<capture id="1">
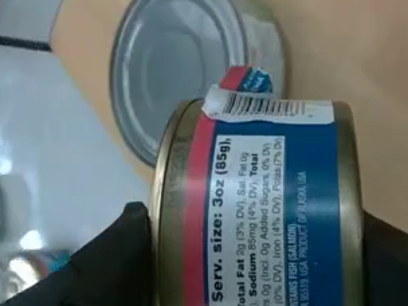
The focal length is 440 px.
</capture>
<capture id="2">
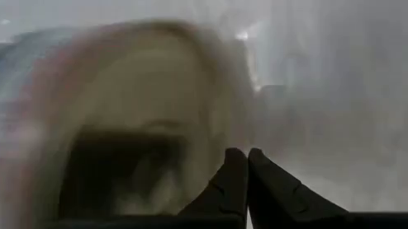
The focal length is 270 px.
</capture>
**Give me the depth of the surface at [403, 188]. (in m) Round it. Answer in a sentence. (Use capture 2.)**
The photo places the surface at [403, 188] at a depth of 0.10 m.

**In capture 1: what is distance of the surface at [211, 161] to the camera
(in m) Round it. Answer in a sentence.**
The scene depth at the surface at [211, 161] is 0.09 m.

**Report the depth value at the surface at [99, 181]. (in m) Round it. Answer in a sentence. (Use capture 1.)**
From where the picture was taken, the surface at [99, 181] is about 0.37 m away.

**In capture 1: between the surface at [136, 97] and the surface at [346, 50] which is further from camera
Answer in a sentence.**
Measured from the camera, the farther of the surface at [136, 97] and the surface at [346, 50] is the surface at [136, 97].

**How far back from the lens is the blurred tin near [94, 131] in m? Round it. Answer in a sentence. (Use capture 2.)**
From the lens, the blurred tin near [94, 131] is about 0.14 m away.

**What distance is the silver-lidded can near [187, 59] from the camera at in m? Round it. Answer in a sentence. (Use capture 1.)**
Relative to the camera, the silver-lidded can near [187, 59] sits at a depth of 0.19 m.

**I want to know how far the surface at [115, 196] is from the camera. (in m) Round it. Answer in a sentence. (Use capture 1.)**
The distance from the camera to the surface at [115, 196] comes out to 0.36 m.

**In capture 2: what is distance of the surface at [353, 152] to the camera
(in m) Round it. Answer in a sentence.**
From where the picture was taken, the surface at [353, 152] is about 0.10 m away.

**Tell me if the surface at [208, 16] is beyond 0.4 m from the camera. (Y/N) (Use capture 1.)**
N

